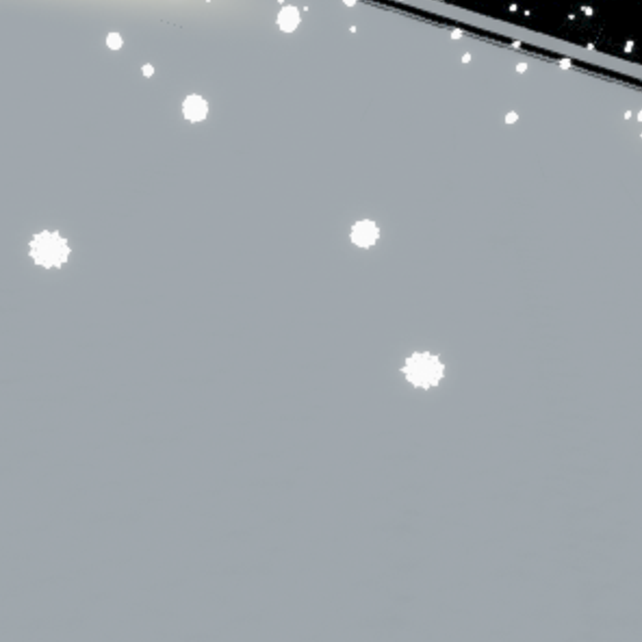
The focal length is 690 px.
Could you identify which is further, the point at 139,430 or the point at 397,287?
the point at 397,287

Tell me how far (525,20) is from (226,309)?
3038cm

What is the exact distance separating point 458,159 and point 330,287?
18.8 feet

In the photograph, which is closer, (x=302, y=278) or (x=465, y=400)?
(x=465, y=400)

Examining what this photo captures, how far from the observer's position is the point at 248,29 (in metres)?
15.2

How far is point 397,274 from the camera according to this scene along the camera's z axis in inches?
260

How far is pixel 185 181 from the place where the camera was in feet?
22.9

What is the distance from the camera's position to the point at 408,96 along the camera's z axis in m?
14.0

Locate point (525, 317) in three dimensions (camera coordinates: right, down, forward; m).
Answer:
(1.74, 0.05, 6.64)

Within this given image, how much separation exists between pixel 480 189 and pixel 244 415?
22.1 ft

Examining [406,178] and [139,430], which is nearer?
[139,430]

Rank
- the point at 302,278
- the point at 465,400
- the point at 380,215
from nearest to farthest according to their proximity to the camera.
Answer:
the point at 465,400
the point at 302,278
the point at 380,215

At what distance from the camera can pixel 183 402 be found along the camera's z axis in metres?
3.90

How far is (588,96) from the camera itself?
21.0m

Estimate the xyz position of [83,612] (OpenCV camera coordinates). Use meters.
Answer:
(-0.93, 1.14, 2.47)

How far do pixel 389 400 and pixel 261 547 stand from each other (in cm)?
178

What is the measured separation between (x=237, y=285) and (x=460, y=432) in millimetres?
1981

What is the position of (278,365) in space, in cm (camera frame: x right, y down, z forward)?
(-29, 31, 459)

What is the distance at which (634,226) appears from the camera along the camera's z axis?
10.6 m

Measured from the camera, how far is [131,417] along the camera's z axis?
11.9ft

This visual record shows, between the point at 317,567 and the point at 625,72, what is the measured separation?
26.5m

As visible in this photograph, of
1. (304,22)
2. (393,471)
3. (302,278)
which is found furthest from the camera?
(304,22)

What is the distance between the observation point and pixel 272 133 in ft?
30.6
